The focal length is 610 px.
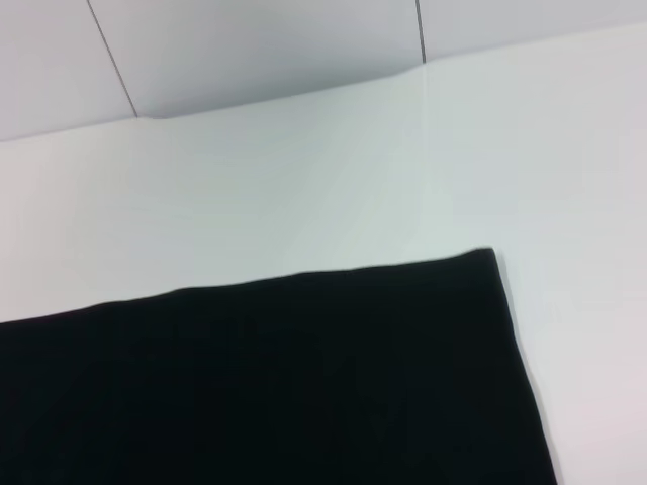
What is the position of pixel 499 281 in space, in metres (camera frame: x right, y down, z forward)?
(0.116, 0.025, 0.419)

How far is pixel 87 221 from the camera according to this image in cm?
62.1

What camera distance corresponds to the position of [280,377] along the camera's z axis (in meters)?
0.39

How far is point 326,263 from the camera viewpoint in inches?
18.93

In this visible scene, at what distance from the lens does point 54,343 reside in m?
0.46

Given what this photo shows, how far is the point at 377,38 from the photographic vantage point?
74.4 centimetres

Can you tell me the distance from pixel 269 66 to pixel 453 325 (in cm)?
48.6

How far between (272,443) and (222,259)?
0.20 metres

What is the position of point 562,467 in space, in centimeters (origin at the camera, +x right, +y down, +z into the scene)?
(11.5, 11.0, 30.5)

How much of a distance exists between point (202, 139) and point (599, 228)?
45.9 centimetres

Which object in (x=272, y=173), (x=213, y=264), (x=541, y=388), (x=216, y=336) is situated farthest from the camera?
(x=272, y=173)

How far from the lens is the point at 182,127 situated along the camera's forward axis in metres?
0.77

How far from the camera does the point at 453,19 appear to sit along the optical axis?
734mm

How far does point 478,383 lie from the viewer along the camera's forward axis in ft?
1.15

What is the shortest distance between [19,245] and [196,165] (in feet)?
0.63

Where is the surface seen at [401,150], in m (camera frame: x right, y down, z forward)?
(0.071, -0.093, 0.605)

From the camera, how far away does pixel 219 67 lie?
766mm

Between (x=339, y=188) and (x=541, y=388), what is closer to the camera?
(x=541, y=388)

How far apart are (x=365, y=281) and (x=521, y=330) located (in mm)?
115

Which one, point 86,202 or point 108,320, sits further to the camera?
point 86,202

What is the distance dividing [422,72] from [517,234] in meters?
0.36

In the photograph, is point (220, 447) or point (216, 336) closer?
point (220, 447)

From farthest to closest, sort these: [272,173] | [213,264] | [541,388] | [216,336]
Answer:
[272,173], [213,264], [216,336], [541,388]
